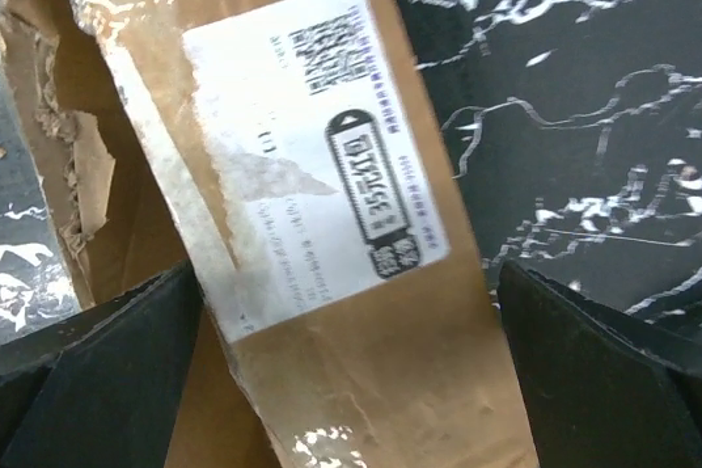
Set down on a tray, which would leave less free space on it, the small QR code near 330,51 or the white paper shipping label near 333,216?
the white paper shipping label

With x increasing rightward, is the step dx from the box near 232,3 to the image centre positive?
yes

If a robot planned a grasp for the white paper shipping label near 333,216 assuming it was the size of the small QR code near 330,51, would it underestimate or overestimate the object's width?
underestimate

